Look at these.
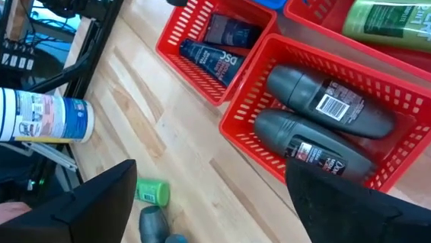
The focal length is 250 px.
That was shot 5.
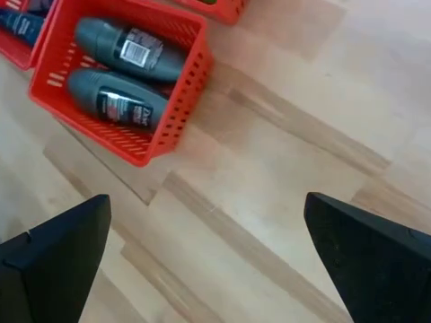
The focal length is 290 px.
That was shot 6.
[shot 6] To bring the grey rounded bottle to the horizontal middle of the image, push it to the right.
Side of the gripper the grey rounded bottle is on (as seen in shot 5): right
